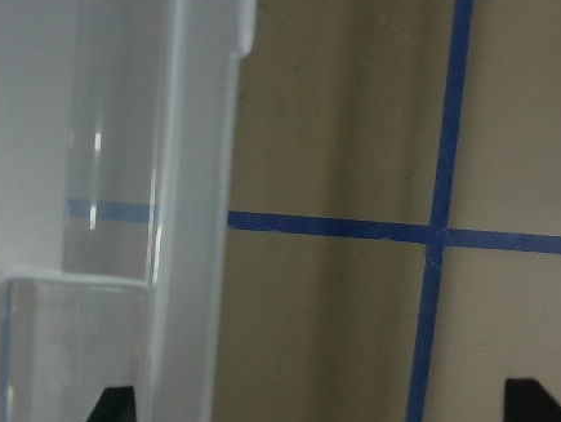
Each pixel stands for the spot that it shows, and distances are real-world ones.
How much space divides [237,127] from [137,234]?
0.08 meters

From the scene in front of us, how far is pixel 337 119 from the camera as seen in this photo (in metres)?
0.32

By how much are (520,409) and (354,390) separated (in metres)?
0.21

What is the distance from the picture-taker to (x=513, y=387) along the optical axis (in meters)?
0.14

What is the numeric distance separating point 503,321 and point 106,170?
9.25 inches

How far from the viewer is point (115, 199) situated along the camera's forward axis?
0.32 metres

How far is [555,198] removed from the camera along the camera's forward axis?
33.4 cm

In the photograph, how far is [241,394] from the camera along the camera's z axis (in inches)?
13.40

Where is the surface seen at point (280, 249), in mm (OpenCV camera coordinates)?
(0, 21, 328)

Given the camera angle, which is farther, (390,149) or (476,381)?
(476,381)

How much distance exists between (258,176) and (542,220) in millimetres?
160

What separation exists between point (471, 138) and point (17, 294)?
257mm

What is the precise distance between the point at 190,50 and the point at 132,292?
0.13 metres

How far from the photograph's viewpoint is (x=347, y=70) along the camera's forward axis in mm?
315

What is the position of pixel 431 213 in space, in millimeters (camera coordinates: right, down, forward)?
(83, 1, 331)

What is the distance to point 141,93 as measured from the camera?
1.014ft

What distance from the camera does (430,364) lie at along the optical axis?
34.5 cm

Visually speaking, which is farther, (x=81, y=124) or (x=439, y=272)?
(x=439, y=272)

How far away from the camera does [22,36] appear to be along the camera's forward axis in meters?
0.30

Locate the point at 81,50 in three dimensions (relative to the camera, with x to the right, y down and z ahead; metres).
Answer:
(-0.102, -0.082, 0.303)
